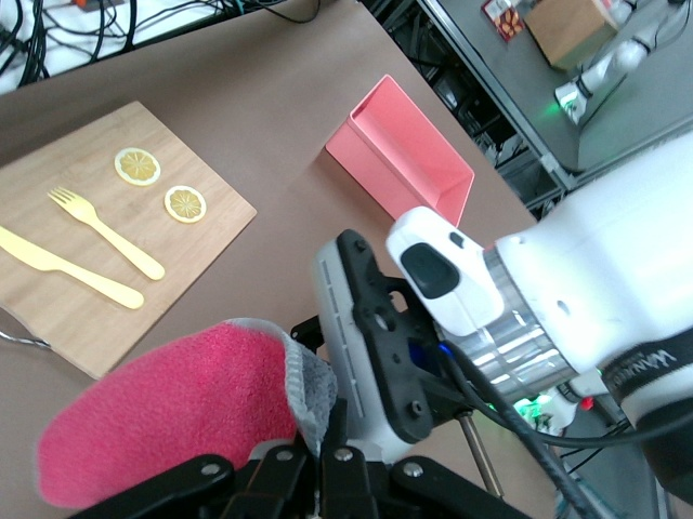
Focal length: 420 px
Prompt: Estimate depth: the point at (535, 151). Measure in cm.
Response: Around 204 centimetres.

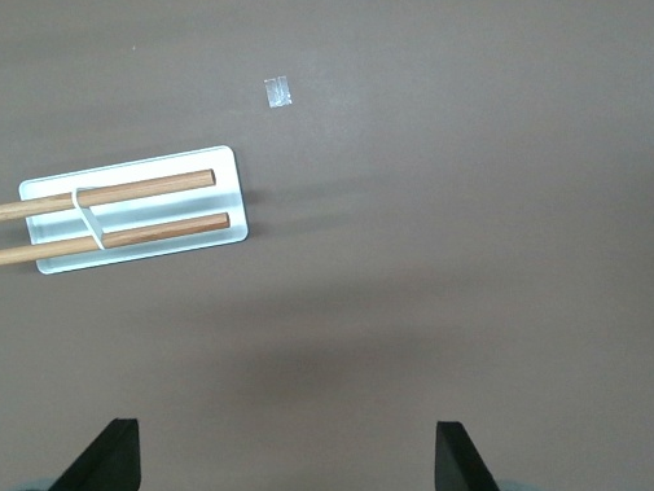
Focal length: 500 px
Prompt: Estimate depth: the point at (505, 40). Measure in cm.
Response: Around 54 centimetres.

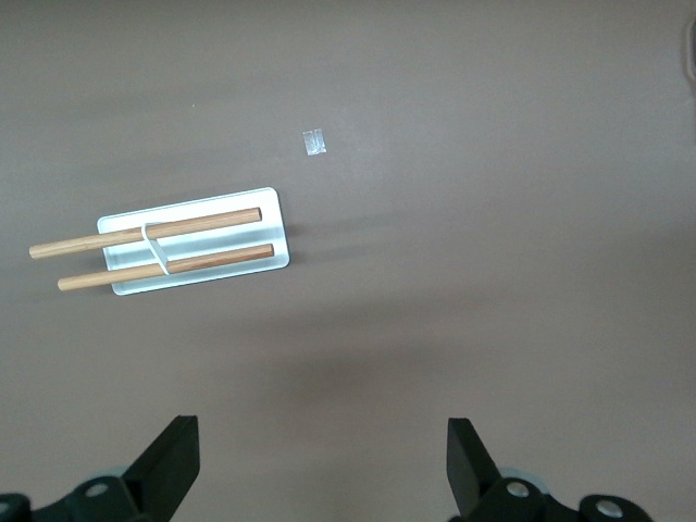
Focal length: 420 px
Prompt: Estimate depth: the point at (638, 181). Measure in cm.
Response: Around 56 centimetres.

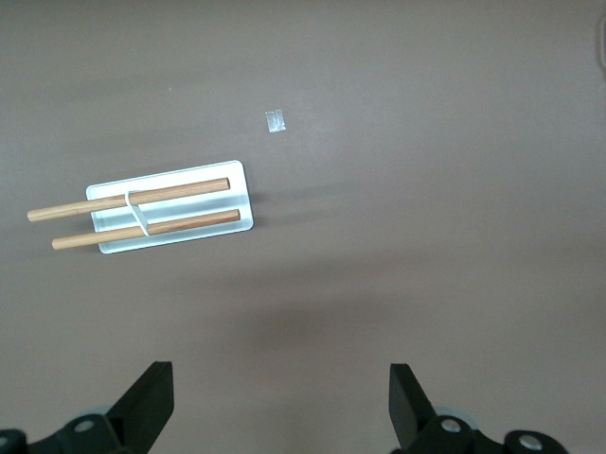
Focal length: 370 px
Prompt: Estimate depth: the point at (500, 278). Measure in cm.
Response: Around 58 centimetres.

